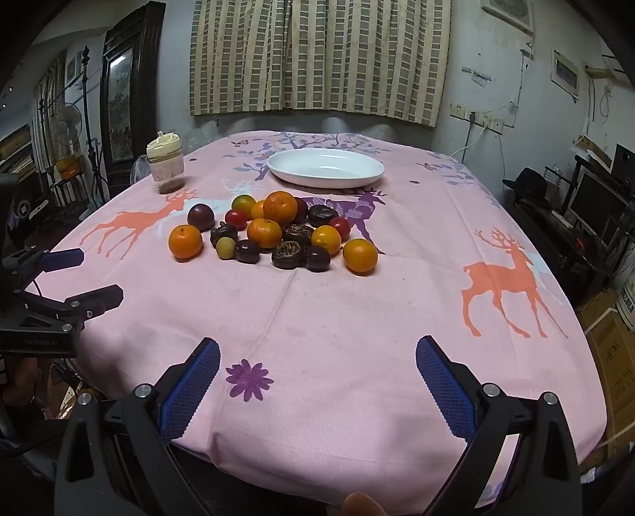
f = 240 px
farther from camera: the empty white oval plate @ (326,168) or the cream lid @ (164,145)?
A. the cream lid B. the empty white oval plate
B
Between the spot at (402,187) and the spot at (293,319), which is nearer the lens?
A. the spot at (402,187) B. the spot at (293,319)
B
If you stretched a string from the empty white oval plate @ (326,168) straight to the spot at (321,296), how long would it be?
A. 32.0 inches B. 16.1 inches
B
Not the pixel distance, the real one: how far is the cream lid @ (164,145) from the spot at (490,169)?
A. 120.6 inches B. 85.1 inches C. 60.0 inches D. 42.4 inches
C
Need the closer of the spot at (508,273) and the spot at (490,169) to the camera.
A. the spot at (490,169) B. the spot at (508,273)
B
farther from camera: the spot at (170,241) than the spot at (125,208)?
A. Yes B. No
B
